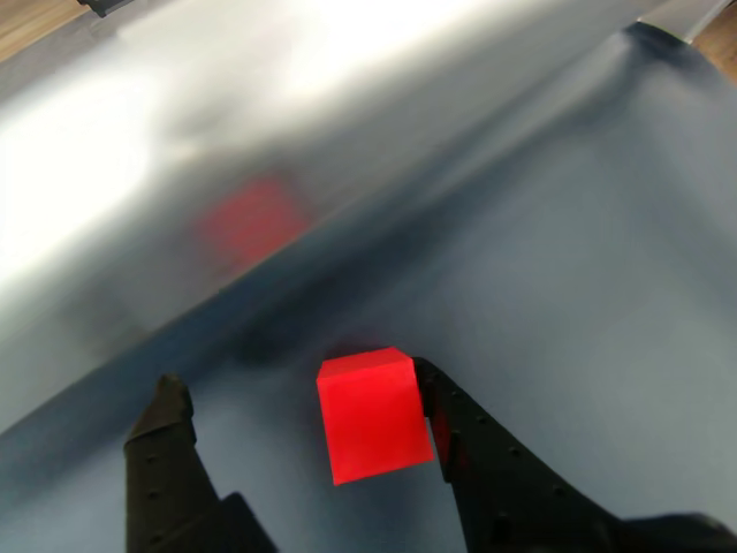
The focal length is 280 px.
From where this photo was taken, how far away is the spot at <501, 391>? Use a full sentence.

The spot at <501, 391> appears at a camera distance of 14.2cm.

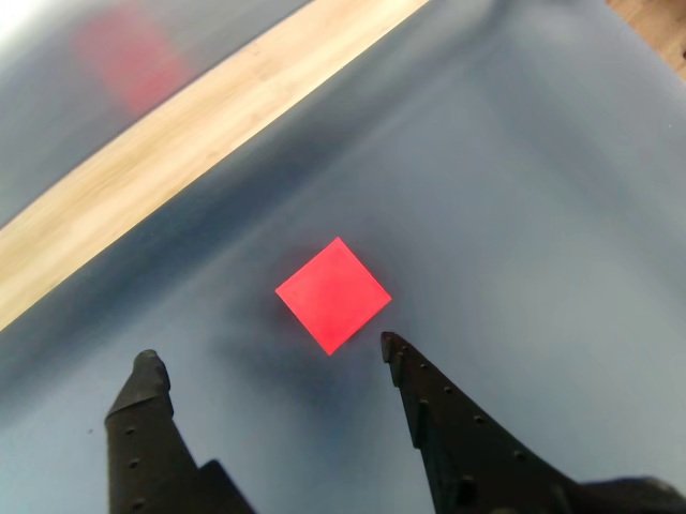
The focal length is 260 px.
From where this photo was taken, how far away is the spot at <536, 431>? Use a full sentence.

The spot at <536, 431> appears at a camera distance of 13.6cm.

